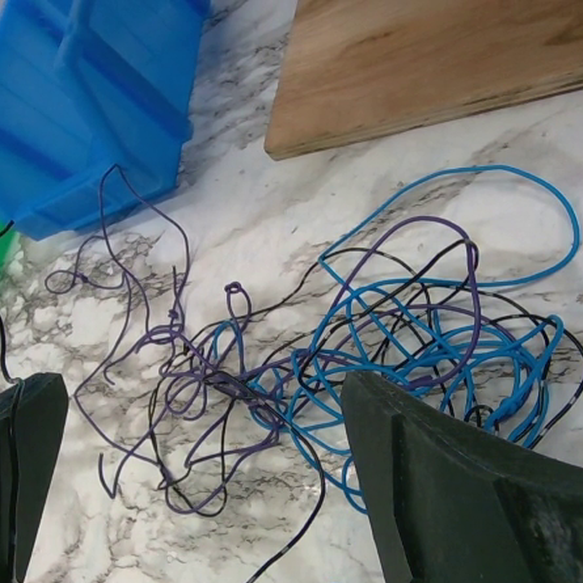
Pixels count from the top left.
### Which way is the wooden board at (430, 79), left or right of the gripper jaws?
Right, as far as I can tell.

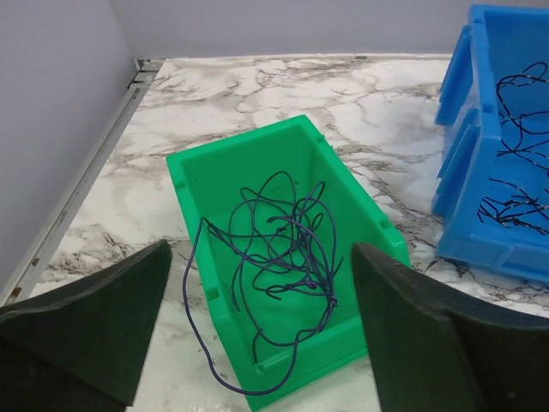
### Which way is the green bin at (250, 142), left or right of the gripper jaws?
Left, as far as I can tell.

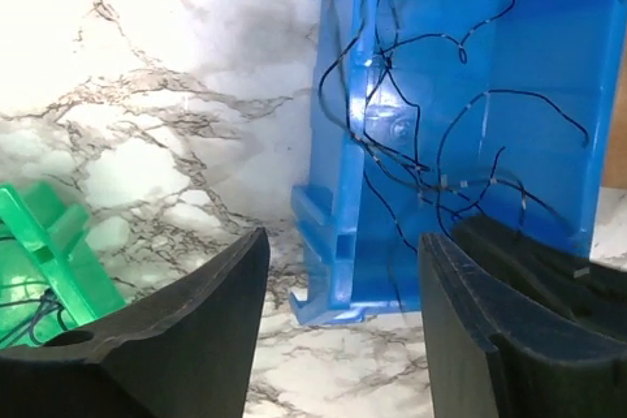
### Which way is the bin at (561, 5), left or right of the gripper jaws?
Right, as far as I can tell.

